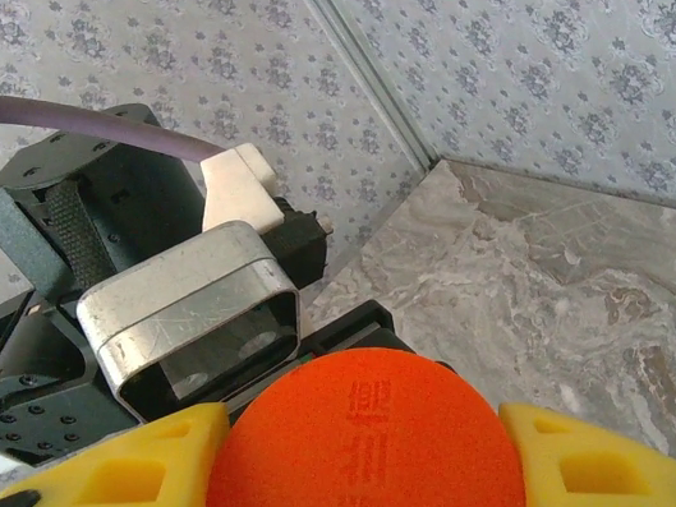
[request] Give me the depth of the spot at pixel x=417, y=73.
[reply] About 75.3 centimeters from the camera.
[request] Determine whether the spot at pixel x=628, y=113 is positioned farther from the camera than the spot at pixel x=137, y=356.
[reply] yes
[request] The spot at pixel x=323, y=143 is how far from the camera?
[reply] 83.5 centimeters from the camera.
